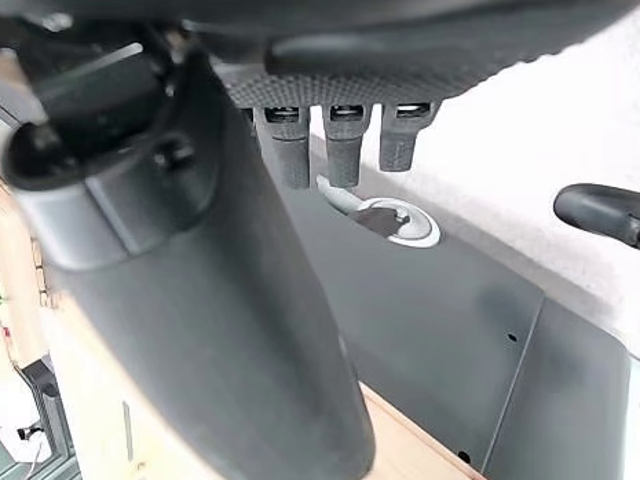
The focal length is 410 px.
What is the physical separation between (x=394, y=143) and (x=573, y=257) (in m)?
0.53

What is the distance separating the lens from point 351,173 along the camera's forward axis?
0.707 feet

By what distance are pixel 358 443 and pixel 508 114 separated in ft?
1.92

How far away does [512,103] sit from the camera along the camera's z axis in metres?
0.57

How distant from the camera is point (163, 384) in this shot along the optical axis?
6.4 cm

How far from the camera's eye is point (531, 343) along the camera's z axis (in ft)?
1.75

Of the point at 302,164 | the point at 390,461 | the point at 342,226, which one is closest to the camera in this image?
the point at 302,164

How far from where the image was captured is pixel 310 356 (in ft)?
0.24

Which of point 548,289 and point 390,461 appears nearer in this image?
point 390,461

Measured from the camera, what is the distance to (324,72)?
7.0cm

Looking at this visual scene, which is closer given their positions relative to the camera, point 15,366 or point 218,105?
point 218,105

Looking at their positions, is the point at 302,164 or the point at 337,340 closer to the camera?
the point at 337,340

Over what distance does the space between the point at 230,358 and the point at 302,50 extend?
48mm

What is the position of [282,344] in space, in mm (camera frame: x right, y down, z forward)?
(-6, 17, 68)

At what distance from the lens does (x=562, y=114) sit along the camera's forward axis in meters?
0.55

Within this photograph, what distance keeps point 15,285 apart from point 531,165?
794 mm

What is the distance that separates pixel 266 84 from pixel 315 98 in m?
0.01

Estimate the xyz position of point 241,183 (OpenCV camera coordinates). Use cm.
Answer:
(-1.2, -0.8, 6.0)

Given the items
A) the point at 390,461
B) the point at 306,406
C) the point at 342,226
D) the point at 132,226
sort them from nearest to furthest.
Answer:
1. the point at 132,226
2. the point at 306,406
3. the point at 390,461
4. the point at 342,226

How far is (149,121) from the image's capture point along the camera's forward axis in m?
0.05

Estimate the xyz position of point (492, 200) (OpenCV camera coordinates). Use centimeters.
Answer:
(25.1, -6.0, 62.8)

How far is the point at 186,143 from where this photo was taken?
0.05 m

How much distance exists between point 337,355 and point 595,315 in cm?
66.1
